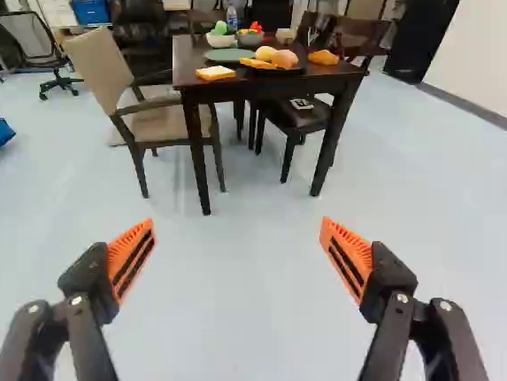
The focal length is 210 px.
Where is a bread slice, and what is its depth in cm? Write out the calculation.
Pixel: (214, 73)
Opposite edges: (197, 75), (234, 70)
Span in pixels = √((234 - 197)² + (75 - 70)²) = 37 px
True span ≈ 14.2 cm
Depth = focal length · true span / span in pixels = 210 · 14.2 / 37 = 80.6 cm
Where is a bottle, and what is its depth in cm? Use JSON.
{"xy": [233, 20], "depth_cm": 126.2}
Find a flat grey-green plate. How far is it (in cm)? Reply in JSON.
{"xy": [226, 56], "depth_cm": 100.2}
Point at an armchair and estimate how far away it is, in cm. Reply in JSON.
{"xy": [163, 127], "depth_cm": 113.4}
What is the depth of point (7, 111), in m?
2.300
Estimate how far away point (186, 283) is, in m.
0.930
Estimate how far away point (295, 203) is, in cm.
129.3
